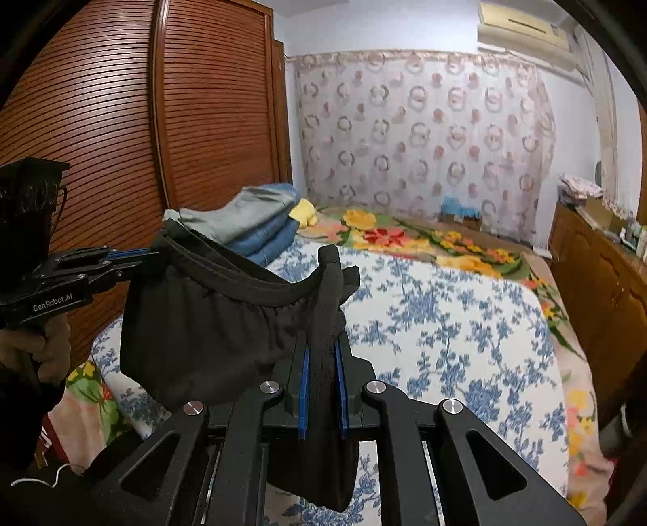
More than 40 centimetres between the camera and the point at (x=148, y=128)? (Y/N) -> Y.
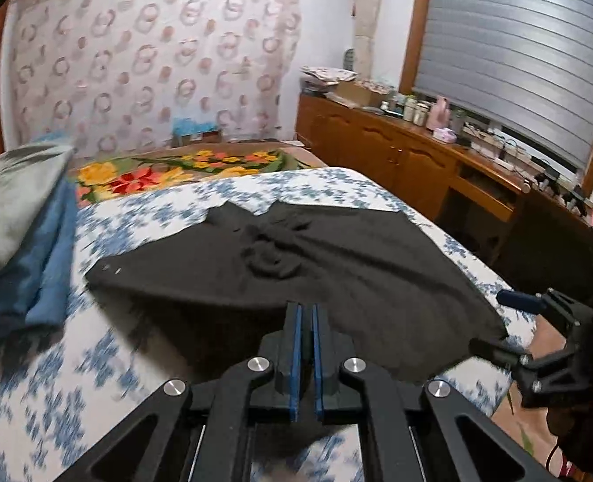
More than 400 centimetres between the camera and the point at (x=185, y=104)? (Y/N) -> N.
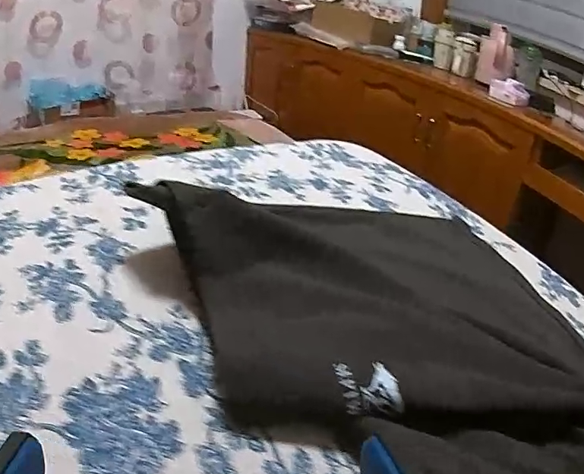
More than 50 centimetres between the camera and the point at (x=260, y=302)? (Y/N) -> N.
